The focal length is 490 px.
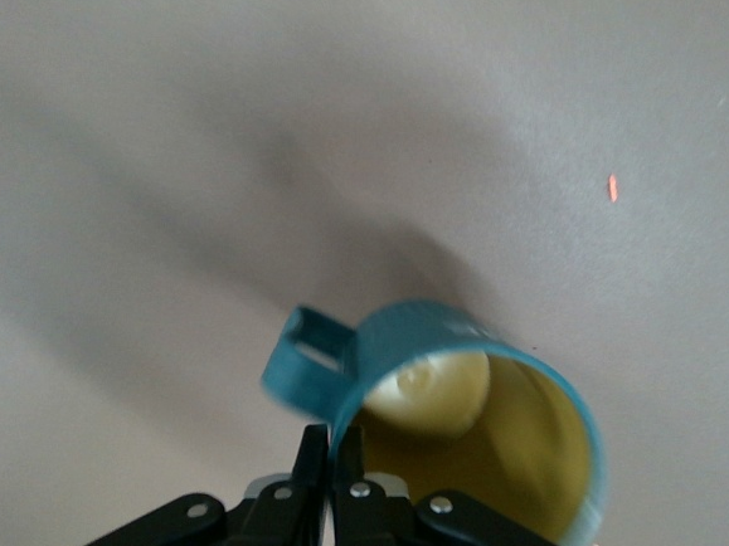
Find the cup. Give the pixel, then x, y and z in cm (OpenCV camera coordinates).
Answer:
(463, 412), at (4.5, 6.3, 22.0)

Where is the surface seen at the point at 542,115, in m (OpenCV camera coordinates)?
(0.078, -0.070, 0.214)

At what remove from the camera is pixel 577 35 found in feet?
0.669

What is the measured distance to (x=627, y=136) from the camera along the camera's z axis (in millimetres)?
210

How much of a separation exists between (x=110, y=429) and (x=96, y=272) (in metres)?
0.100

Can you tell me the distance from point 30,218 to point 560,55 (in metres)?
0.283

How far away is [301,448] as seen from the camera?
14.3 cm

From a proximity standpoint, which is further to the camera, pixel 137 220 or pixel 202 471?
pixel 202 471

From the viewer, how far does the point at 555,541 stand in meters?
0.159

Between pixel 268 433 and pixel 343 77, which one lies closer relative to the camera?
pixel 343 77

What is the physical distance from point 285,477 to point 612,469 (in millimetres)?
200

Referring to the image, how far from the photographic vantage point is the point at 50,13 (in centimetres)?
23.8

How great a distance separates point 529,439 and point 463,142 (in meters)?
0.130

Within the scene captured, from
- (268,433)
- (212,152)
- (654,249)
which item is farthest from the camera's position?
(268,433)

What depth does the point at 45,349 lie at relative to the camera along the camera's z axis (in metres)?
0.289

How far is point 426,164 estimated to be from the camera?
22.7 cm

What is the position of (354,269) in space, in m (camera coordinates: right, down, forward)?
(-0.005, -0.002, 0.246)

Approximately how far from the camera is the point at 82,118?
0.249 m

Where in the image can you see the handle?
(302,349)
